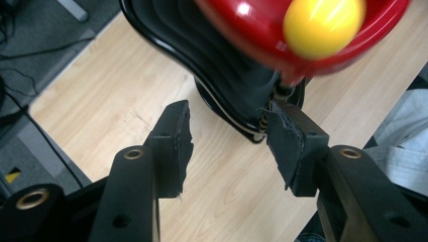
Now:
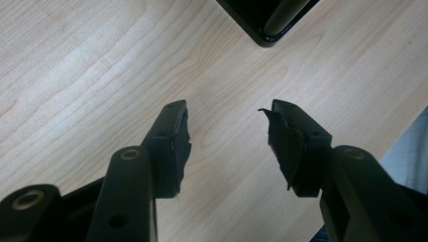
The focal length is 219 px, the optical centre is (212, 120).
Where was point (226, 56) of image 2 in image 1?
[239, 151]
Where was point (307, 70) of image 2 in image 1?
hidden
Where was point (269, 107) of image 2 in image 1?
[262, 172]
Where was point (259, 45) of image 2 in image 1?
[254, 144]
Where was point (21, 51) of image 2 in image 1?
hidden
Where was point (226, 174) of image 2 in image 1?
[245, 207]
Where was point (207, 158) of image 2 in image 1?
[235, 200]
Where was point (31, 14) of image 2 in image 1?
hidden
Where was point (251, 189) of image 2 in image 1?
[259, 214]
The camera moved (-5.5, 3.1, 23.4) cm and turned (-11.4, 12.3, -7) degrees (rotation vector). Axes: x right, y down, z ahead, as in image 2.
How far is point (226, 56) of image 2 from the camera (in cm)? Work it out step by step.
Same point in image 1: (239, 151)
Lens distortion: small
Corrected for the turn = (239, 151) rotated by (11.4, -12.3, 7) degrees = (190, 107)
Parallax in y = 107 - 56 = 51 px
Pixels from centre = 107 - 120 = -13 px
Depth = (focal length · move down - pixels from centre · move ahead) / parallax = (219 · 3.1 - (-13) · 23.4) / 51 = (678.9 - (-304.2)) / 51 = 983.1 / 51 = 19.3 cm
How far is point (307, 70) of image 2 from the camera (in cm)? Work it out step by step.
Same point in image 1: hidden, so can't triangulate
Estimated depth ≈ 19.9 cm
